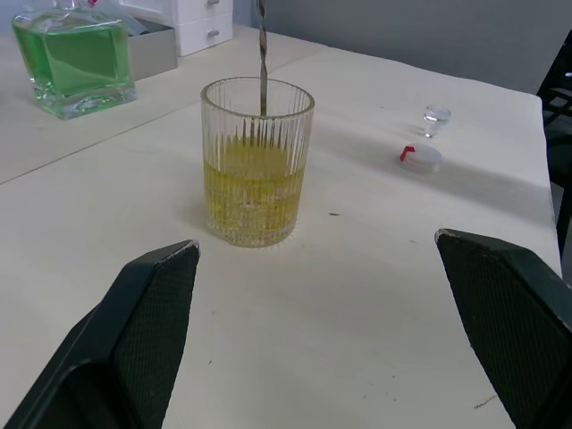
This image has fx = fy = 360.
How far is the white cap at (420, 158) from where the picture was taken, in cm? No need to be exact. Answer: 36 cm or so.
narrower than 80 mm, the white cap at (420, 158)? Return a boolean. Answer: true
